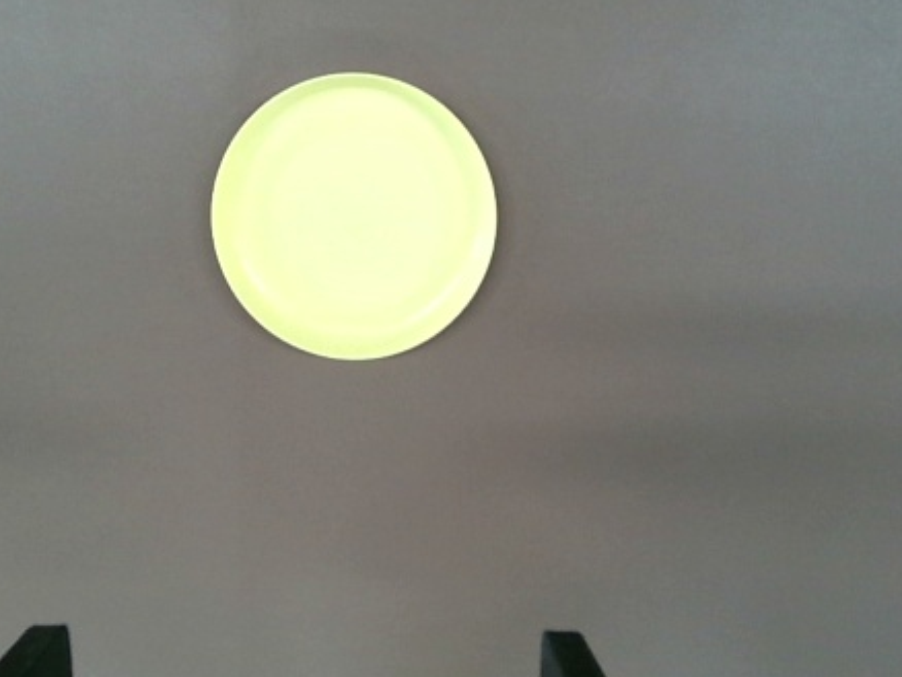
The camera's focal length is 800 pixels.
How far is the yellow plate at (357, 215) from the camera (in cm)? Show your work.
True size ≈ 18.6 cm
Edges: (226, 280), (480, 153)
Size in pixels = √((480 - 226)² + (280 - 153)²) = 284 px
Distance = focal length × true size / size in pixels = 800 × 18.6 / 284 = 52.4 cm
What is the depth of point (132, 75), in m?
0.509
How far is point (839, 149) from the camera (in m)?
0.509
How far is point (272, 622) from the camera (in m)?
0.624
